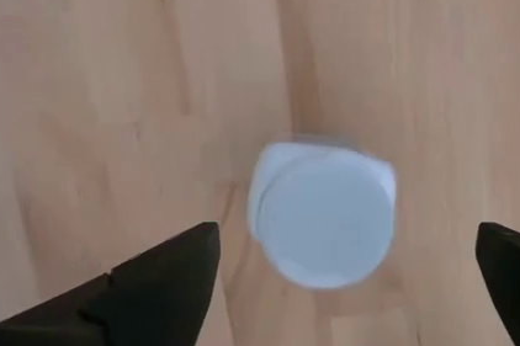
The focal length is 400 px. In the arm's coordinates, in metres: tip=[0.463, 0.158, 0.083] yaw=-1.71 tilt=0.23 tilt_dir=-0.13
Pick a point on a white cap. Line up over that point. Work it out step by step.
White cap: at (324, 216)
Where the gripper would land: (353, 236)
Gap right in the image ~ -0.008 m
Gap up in the image ~ 0.005 m
Image right, in the arm's axes = (cos(yaw), sin(yaw)) = (cos(-1.71), sin(-1.71)) = (-0.139, -0.990)
Image up, in the arm's axes = (-sin(yaw), cos(yaw)) = (0.990, -0.139)
Move = gap right * image right + gap up * image up = -0.008 * (-0.139, -0.990) + 0.005 * (0.990, -0.139) = (0.006, 0.007) m
Target = tip + move = (0.463, 0.158) + (0.006, 0.007) = (0.469, 0.165) m
Distance to move = sqrt(0.006**2 + 0.007**2) = 0.009 m
Already lined up (within 0.02 m)? 0.009 < 0.02, so yes
